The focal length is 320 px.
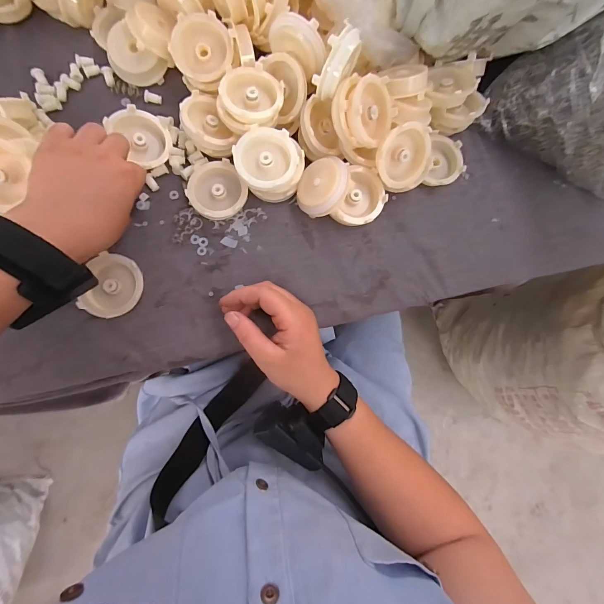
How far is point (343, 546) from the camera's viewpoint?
216mm

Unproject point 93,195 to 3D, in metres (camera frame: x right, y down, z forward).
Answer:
(-0.153, -0.078, 0.235)

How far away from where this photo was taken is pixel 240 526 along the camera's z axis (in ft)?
0.780

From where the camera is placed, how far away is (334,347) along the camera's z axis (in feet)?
1.642

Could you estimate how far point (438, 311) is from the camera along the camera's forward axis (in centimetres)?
106.0

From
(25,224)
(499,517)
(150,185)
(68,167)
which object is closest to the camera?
(25,224)

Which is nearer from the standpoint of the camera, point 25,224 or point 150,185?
point 25,224

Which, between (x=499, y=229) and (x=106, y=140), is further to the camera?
(x=499, y=229)

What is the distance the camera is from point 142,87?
341 millimetres

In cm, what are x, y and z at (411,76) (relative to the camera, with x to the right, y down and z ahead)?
(10.4, -21.6, 30.8)

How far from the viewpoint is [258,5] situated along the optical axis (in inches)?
11.67

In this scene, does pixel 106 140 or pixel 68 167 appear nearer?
pixel 68 167

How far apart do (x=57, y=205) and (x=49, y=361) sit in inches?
6.04

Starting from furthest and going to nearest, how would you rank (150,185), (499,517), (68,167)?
(499,517), (150,185), (68,167)

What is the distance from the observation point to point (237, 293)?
270 mm

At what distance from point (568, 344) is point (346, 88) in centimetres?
54.8

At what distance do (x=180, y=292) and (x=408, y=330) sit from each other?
924mm

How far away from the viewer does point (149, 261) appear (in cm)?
31.7

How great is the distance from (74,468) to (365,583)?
1001 millimetres

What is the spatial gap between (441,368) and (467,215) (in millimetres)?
806

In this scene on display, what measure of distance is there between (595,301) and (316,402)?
50.7 centimetres

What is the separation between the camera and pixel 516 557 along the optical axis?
3.406 ft

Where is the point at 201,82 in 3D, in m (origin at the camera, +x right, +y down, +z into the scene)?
(-0.100, -0.218, 0.319)
